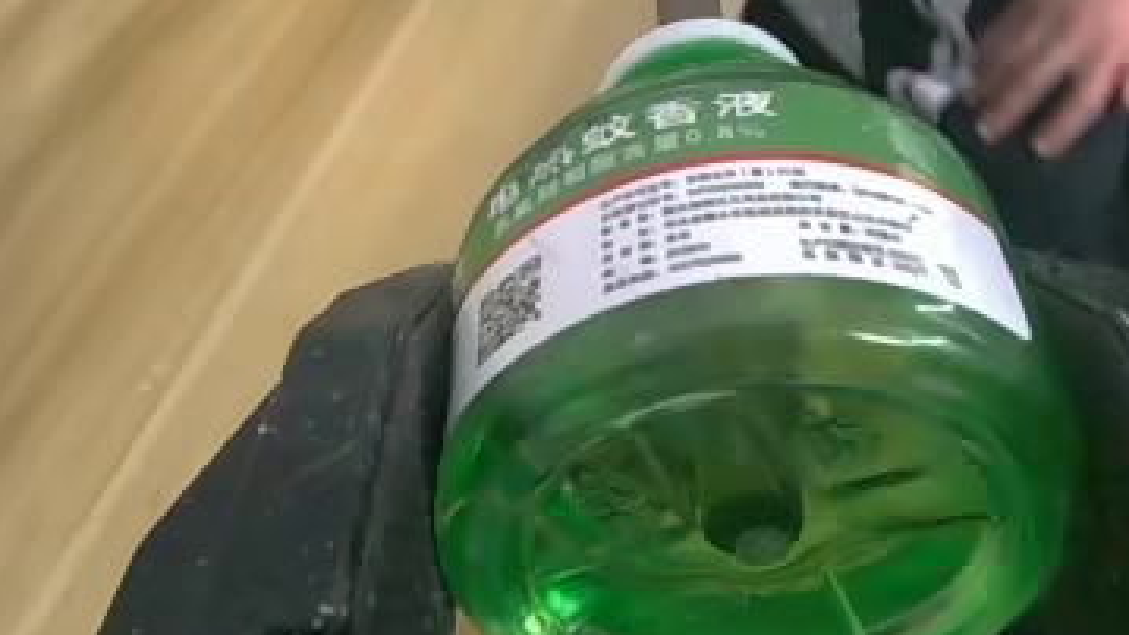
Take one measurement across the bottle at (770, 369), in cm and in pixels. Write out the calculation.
Real size ≈ 3.8 cm
Opposite edges: (453, 340), (1064, 397)
Size in pixels = √((1064 − 453)² + (397 − 340)²) = 614 px
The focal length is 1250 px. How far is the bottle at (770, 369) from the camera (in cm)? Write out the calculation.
Depth = focal length × real size ÷ size in pixels = 1250 × 3.8 ÷ 614 = 7.7 cm
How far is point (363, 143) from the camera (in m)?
0.332
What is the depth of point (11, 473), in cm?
24.5
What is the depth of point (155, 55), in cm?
31.1
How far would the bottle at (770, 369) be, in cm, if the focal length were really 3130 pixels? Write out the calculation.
Depth = focal length × real size ÷ size in pixels = 3130 × 3.8 ÷ 614 = 19.4 cm
